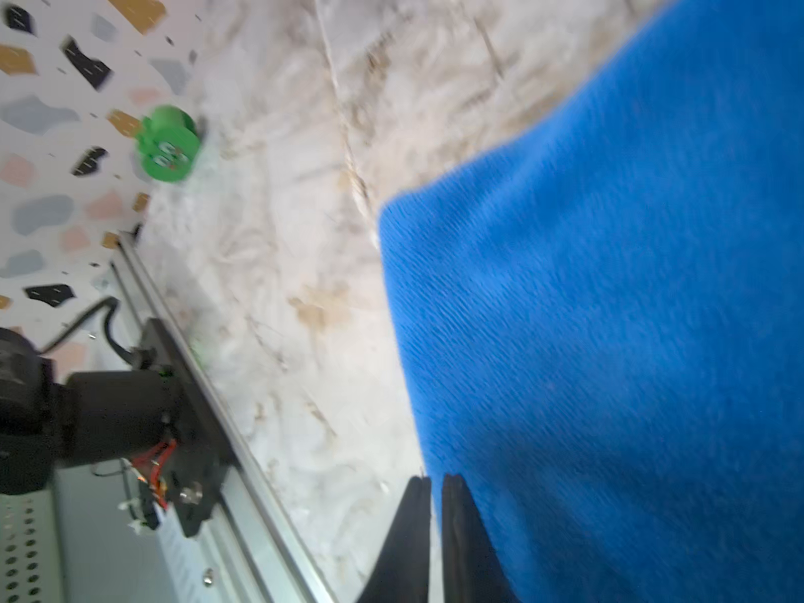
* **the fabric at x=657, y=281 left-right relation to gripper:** right
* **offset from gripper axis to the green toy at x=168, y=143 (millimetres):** left 262, then up 68
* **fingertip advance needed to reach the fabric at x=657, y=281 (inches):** 1.0
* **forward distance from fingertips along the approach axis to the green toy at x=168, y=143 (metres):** 0.288
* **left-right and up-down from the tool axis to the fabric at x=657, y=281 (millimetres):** right 62, then up 49
